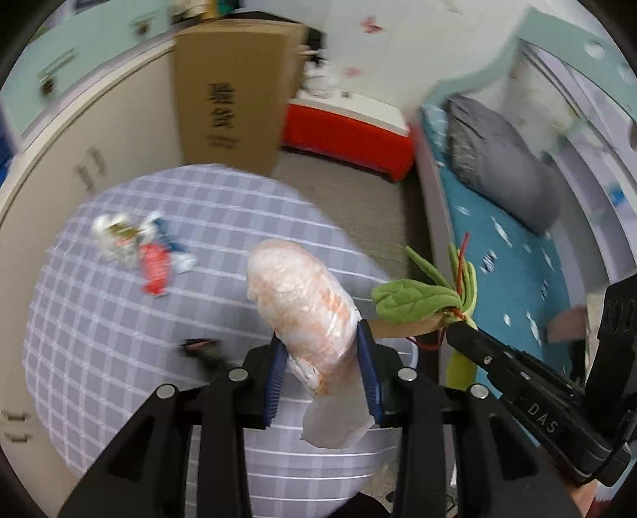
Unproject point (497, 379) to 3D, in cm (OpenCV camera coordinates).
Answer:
(9.6, 6.1, 9.7)

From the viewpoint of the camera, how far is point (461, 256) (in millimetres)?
164

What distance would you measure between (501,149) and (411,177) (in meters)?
0.738

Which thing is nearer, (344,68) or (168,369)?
(168,369)

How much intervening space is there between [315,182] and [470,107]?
3.445 ft

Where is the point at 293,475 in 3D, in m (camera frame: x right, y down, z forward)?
(-0.031, 0.232, 0.198)

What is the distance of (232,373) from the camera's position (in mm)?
77

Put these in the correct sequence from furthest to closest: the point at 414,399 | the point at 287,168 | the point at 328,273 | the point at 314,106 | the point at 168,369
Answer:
the point at 287,168 → the point at 314,106 → the point at 168,369 → the point at 328,273 → the point at 414,399

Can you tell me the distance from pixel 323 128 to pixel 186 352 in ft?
4.152

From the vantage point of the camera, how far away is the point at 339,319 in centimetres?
10.6

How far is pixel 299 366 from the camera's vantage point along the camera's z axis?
0.353ft

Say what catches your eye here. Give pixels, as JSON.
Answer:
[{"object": "table", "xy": [99, 318]}]

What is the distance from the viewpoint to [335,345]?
0.103 m

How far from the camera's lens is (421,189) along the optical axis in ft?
5.029

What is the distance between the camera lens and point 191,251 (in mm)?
281

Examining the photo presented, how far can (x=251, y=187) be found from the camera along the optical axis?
13.53 inches

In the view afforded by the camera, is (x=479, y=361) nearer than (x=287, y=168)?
Yes

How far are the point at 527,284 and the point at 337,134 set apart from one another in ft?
4.080
